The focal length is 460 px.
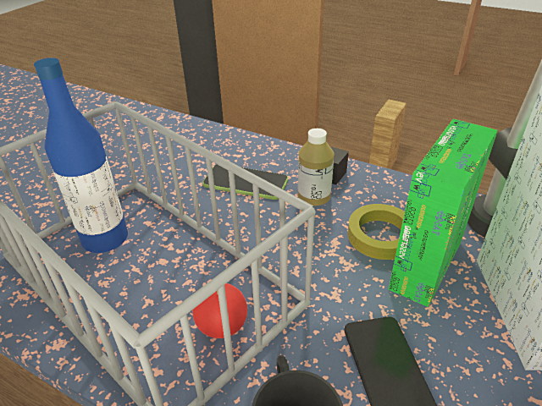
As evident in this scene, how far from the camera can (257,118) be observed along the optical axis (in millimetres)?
2337

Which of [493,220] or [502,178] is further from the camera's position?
[502,178]

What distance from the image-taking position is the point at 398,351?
0.586m

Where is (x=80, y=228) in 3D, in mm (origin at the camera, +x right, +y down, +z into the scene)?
(-293, 40, 716)

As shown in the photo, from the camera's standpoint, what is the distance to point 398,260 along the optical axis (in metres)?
0.632

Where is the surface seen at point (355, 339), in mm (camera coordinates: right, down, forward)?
(109, 177, 601)

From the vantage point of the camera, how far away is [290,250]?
741 millimetres

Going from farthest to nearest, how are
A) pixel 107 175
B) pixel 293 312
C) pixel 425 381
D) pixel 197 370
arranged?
pixel 107 175
pixel 293 312
pixel 425 381
pixel 197 370

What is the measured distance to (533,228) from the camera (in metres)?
0.551

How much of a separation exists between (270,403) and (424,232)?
0.906ft

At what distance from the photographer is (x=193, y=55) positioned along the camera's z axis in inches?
92.70

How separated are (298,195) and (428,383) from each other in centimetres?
39.0

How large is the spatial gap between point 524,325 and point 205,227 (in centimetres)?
47.7

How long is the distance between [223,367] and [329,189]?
37.0 cm

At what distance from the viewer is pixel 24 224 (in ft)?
1.739

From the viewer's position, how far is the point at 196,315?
1.929 ft

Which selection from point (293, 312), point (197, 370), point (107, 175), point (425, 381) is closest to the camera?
point (197, 370)

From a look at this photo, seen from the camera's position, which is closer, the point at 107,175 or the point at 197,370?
the point at 197,370

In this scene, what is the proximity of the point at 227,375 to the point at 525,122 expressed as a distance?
0.523 m

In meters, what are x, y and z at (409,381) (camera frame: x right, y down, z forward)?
(0.165, 0.214, 0.553)

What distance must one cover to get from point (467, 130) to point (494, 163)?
125mm

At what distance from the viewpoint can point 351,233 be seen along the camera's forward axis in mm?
738
